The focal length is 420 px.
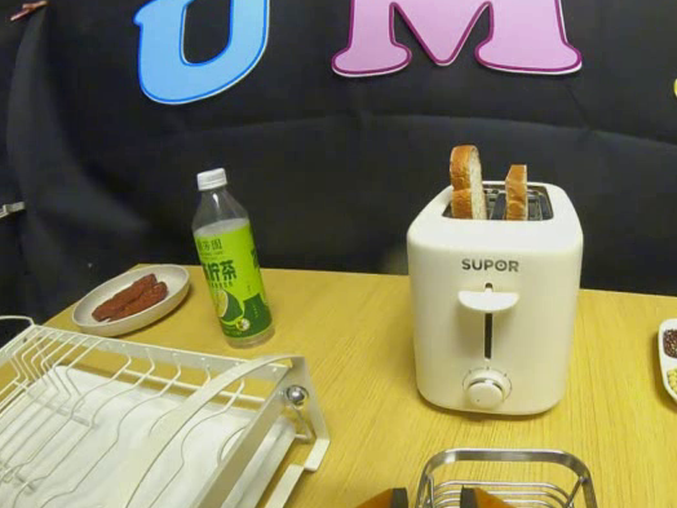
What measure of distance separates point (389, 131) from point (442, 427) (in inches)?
17.94

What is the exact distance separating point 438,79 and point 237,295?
1.346ft

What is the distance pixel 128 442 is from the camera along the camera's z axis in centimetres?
29.6

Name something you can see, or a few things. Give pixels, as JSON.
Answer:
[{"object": "small silver wire basket", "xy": [518, 486]}, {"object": "white wire dish rack", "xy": [118, 475]}]

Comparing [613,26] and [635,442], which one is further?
[613,26]

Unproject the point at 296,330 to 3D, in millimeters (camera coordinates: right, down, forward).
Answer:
(-48, 95, 463)

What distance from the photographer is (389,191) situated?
60.7 cm

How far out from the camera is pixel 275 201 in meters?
0.673

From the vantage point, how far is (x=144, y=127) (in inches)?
27.77

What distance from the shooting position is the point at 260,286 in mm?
446

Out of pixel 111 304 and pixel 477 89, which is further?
pixel 111 304

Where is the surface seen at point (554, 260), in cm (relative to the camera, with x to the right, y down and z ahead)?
(12.6, 0.1, 22.6)

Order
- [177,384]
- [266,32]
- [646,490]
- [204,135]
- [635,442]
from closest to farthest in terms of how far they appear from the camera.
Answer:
[646,490] < [635,442] < [177,384] < [266,32] < [204,135]

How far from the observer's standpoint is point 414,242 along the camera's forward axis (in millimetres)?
268

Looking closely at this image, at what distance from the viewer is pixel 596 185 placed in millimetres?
509

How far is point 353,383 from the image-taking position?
0.355 meters

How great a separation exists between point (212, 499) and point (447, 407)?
195mm

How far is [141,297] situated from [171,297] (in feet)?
0.256
